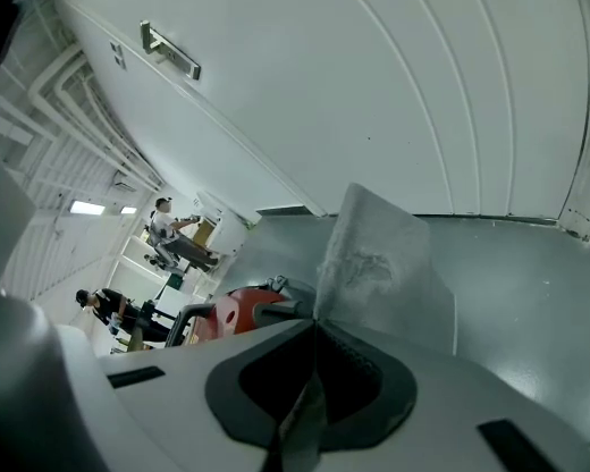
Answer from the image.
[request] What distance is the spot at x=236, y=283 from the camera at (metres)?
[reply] 1.375m
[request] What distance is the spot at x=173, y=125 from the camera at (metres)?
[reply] 0.890m
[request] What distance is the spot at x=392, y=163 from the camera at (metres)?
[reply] 0.388m
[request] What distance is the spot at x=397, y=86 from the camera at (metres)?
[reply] 0.221m
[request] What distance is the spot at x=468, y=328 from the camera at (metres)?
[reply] 0.255m
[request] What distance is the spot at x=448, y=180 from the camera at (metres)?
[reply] 0.317m
